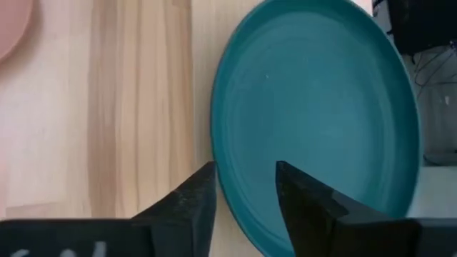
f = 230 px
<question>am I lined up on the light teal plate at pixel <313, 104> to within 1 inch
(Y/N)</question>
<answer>N.</answer>
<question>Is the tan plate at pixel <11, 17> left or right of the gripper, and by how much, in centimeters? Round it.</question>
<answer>Left by 23 centimeters.</answer>
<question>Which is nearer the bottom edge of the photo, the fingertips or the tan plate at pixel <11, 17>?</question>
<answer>The fingertips.</answer>
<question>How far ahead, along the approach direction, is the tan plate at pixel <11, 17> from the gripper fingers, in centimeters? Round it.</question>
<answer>16 centimeters.</answer>
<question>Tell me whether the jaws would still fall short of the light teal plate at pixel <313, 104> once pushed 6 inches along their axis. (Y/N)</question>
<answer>N.</answer>
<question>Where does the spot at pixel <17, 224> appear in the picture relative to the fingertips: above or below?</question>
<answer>Below.</answer>
